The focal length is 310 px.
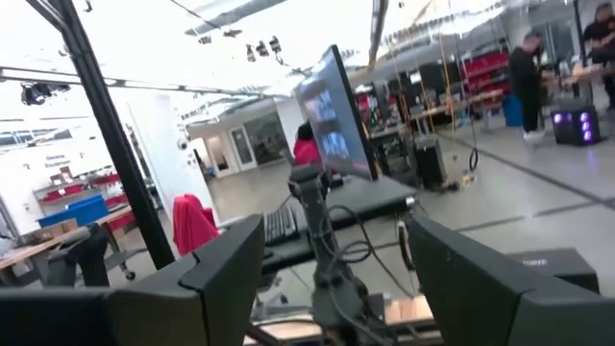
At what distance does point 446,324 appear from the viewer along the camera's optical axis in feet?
0.269

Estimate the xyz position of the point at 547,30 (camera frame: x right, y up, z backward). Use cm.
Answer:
(365.5, 219.5, -470.5)

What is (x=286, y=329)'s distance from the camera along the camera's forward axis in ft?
2.651

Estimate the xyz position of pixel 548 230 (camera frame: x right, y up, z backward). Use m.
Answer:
(1.913, -0.445, -2.453)

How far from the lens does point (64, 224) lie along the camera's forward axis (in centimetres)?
302.4

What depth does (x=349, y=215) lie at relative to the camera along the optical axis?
1.111 m

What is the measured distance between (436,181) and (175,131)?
3.695m

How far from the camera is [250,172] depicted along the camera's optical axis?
5349 mm

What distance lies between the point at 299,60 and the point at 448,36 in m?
2.530

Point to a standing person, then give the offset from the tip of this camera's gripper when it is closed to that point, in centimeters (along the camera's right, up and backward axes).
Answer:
[528,71], offset (316.7, 149.7, -433.8)

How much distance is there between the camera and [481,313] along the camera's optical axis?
68 millimetres

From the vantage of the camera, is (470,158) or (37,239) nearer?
(37,239)

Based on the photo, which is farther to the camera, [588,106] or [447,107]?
[447,107]

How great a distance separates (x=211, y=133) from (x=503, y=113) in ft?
16.713

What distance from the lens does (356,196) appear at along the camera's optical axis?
4.226ft

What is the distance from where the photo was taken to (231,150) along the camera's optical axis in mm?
5139

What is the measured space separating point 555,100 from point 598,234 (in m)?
3.144

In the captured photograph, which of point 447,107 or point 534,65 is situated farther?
point 447,107
